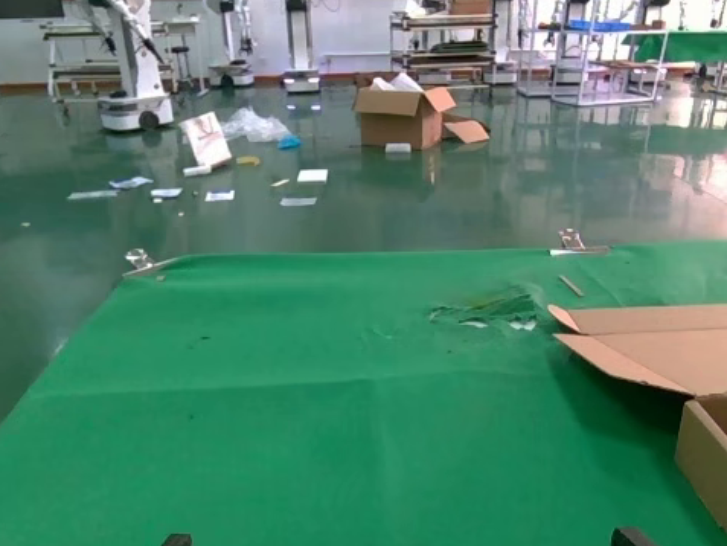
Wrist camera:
Question: So which is further, the surface at [139, 423] or the surface at [675, 478]?
a) the surface at [139, 423]
b) the surface at [675, 478]
Answer: a) the surface at [139, 423]

Question: How much farther off is the surface at [509, 182] than the surface at [419, 337]?
a) 2.83 metres
b) 5.96 metres
Answer: a) 2.83 metres

Question: From the camera, how far is the surface at [491, 57]?
a) 5.07 metres
b) 9.84 metres
c) 37.06 metres
d) 19.10 metres
Answer: a) 5.07 metres

Question: In terms of distance from the camera, does the surface at [397, 0] exceed the surface at [692, 128]?
a) No
b) Yes
Answer: b) Yes

Question: Measure the surface at [397, 0] to the surface at [692, 128], straight line.
a) 2.72 metres
b) 8.64 metres
c) 4.85 metres
Answer: a) 2.72 metres

